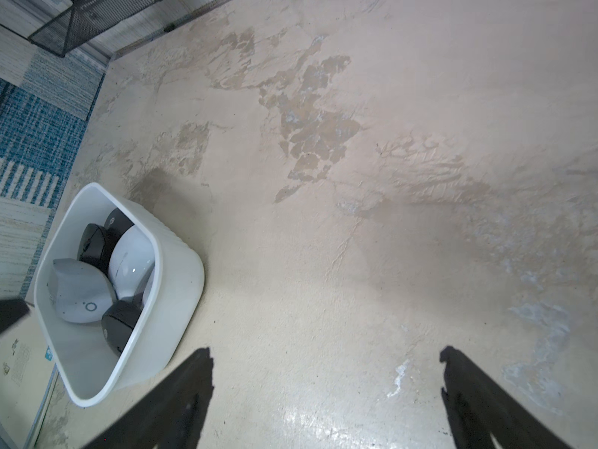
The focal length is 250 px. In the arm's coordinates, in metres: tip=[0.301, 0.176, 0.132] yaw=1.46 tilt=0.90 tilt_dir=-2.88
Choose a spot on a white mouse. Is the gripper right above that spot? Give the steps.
White mouse: at (80, 287)
Spot straight below the gripper: (392, 343)
Gap right in the image ≈ -0.355 m
Gap up in the image ≈ 0.046 m
Image right, in the arm's axes = (cos(yaw), sin(yaw)) = (cos(1.46), sin(1.46)) = (0.111, 0.994)
Image up, in the arm's axes = (-sin(yaw), cos(yaw)) = (-0.994, 0.111)
Move = gap right × image right + gap up × image up = -0.355 × (0.111, 0.994) + 0.046 × (-0.994, 0.111) = (-0.085, -0.348) m
Goal = tip + move = (0.301, 0.176) + (-0.085, -0.348) = (0.216, -0.172) m
Distance to move = √((-0.085)² + (-0.348)²) = 0.358 m
Lined up (within 0.02 m)? 0.358 ≥ 0.02, so no
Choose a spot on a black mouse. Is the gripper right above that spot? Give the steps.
Black mouse: at (120, 317)
Spot straight below the gripper: (392, 343)
Gap right in the image ≈ -0.294 m
Gap up in the image ≈ 0.016 m
Image right, in the arm's axes = (cos(yaw), sin(yaw)) = (cos(1.46), sin(1.46)) = (0.111, 0.994)
Image up, in the arm's axes = (-sin(yaw), cos(yaw)) = (-0.994, 0.111)
Move = gap right × image right + gap up × image up = -0.294 × (0.111, 0.994) + 0.016 × (-0.994, 0.111) = (-0.049, -0.290) m
Goal = tip + move = (0.301, 0.176) + (-0.049, -0.290) = (0.252, -0.114) m
Distance to move = √((-0.049)² + (-0.290)²) = 0.294 m
Lined up (within 0.02 m)? 0.294 ≥ 0.02, so no
